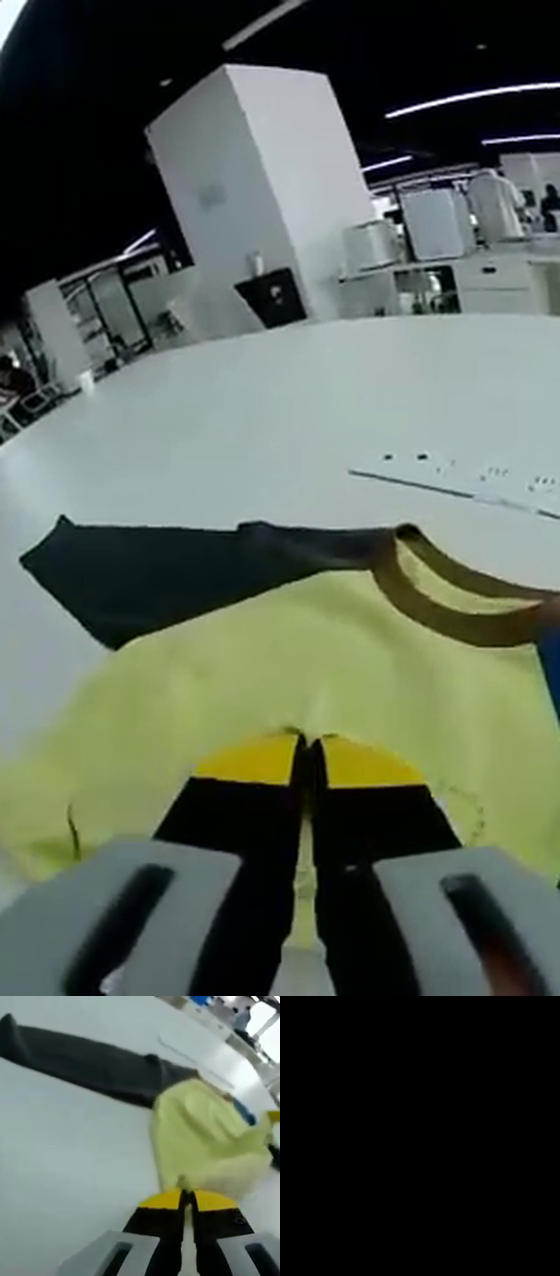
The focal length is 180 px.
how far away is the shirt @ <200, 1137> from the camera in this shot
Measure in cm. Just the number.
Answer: 27.6
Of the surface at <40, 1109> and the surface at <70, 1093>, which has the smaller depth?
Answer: surface at <40, 1109>
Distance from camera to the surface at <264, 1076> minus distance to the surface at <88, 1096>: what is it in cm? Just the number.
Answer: 186.3
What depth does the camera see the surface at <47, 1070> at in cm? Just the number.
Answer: 20.6
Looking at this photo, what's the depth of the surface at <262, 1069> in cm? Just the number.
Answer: 210.6
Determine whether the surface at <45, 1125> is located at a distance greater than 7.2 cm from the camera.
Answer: yes
